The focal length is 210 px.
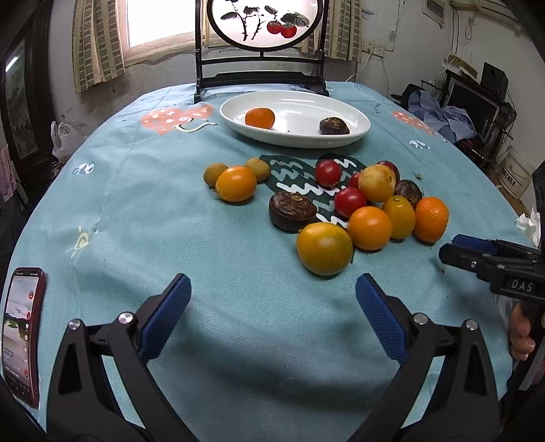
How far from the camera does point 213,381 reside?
0.300 feet

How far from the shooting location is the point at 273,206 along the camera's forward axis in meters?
0.17

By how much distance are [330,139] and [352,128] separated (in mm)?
133

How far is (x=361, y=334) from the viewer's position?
0.12m

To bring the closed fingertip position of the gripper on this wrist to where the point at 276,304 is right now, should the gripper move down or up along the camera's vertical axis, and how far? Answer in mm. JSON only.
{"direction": "down", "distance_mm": 26}

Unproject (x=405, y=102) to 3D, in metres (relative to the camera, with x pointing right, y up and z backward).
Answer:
(0.821, 0.698, -0.961)

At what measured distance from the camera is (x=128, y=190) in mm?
205

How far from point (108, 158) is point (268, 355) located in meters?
0.35

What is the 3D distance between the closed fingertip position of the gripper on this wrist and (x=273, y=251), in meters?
0.04

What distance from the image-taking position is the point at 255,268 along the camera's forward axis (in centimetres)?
15.4

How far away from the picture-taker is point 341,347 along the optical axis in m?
0.11

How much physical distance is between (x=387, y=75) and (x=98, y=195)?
1.61 metres

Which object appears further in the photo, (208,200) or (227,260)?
(208,200)

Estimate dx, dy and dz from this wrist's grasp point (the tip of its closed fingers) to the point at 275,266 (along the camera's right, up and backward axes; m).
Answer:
(0.003, -0.004, -0.026)

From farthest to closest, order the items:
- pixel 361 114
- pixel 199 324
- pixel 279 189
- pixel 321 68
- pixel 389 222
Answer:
pixel 321 68
pixel 361 114
pixel 279 189
pixel 389 222
pixel 199 324

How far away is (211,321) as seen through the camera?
0.11m

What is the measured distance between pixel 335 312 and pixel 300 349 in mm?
36

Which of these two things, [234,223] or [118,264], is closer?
[118,264]

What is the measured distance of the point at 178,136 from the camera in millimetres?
296

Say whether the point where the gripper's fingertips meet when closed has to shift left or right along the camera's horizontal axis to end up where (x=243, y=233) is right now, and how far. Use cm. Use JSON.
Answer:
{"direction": "left", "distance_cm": 2.4}

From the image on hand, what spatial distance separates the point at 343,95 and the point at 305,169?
1.477ft

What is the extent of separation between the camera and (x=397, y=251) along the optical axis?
164mm

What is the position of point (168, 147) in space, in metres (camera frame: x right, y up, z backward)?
(-0.154, 0.101, -0.271)

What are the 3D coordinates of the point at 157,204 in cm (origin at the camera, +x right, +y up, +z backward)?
(-11.9, 1.2, -19.4)

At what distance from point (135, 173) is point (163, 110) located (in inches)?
9.31

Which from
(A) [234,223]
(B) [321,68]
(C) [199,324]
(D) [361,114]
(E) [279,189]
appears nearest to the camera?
(C) [199,324]

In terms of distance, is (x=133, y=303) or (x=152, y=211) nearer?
(x=133, y=303)
